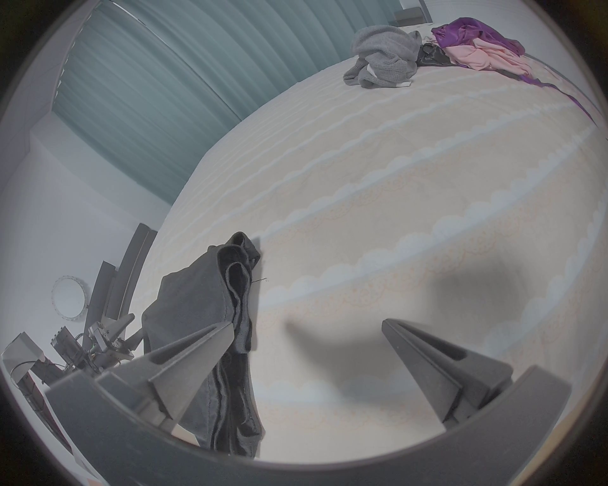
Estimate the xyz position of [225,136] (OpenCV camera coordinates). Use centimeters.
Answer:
(-53.9, -74.0, 95.4)

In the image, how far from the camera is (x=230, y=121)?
1180 millimetres

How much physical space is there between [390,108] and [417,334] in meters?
0.272

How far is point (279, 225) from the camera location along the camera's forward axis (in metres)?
0.176

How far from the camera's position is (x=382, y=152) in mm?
147

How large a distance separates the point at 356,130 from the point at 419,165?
0.111m

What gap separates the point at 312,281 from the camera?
12.6cm

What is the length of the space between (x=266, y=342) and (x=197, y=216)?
1.182 ft

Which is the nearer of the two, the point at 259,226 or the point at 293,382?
the point at 293,382

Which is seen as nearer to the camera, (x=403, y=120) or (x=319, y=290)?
(x=319, y=290)

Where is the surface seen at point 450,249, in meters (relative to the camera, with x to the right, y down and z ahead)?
(0.093, 0.004, 0.083)

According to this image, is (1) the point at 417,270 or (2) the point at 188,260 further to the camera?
(2) the point at 188,260

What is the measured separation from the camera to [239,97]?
102.7 centimetres

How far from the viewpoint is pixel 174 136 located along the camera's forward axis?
3.845 feet

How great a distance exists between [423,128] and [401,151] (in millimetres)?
48

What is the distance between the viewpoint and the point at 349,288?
0.108m

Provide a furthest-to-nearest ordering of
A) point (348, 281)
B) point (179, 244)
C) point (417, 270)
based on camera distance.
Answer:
point (179, 244), point (348, 281), point (417, 270)

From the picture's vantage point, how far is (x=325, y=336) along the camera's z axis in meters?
0.100

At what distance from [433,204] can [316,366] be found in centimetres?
14.0

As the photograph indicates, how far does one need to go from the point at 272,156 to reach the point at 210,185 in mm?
259

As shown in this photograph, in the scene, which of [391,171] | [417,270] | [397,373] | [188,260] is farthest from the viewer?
[188,260]

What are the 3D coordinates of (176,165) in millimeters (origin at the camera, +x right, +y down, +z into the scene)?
(-1405, -867, 1428)

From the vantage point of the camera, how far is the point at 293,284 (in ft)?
0.436
